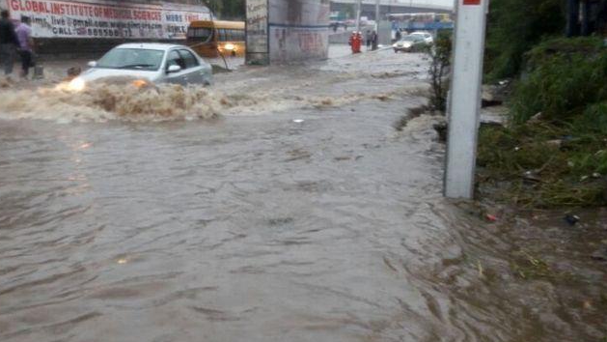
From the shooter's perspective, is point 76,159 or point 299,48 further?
point 299,48

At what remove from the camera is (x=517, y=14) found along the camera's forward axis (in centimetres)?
1794

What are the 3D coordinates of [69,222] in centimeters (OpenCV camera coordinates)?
(-193, 43, 587)

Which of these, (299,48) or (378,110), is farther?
(299,48)

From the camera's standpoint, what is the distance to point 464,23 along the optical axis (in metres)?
6.57

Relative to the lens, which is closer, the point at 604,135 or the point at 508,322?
the point at 508,322

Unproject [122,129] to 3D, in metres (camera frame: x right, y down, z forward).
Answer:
(-2.88, -0.65, 11.26)

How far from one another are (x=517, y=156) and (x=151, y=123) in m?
6.28

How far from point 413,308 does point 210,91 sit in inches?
427

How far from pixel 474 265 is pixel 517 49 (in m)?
14.0

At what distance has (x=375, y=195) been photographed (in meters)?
7.22

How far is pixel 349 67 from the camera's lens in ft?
112

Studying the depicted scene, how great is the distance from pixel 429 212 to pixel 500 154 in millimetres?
2193

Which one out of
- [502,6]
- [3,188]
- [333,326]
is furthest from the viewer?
[502,6]

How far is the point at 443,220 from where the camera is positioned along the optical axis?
630 centimetres

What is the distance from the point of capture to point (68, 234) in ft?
18.2

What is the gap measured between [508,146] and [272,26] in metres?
26.7

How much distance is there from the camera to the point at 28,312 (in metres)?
4.00

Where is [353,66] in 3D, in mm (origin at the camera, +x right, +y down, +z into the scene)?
(2418, -5075, 34969)

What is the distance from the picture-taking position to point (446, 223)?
621cm

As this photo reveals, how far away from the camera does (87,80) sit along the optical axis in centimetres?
1306

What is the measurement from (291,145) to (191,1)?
3677 centimetres

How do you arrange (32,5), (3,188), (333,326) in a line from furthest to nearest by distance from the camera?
(32,5), (3,188), (333,326)
